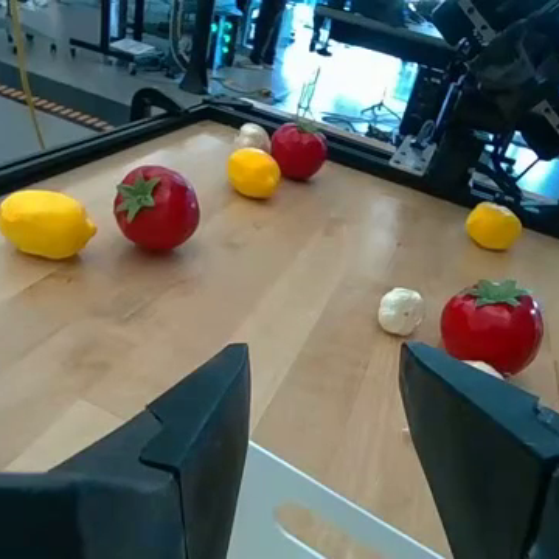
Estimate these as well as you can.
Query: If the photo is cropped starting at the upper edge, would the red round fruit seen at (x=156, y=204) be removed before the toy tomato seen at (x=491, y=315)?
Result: yes
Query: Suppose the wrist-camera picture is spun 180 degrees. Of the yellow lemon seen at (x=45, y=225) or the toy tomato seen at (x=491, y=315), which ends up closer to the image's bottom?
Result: the yellow lemon
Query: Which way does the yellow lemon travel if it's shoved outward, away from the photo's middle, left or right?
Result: left
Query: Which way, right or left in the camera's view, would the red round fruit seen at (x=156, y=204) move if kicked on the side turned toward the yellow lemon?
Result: right
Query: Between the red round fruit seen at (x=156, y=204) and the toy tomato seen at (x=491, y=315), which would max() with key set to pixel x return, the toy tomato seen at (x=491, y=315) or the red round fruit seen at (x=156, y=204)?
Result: the toy tomato
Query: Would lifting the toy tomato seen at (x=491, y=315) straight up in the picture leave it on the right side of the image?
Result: yes
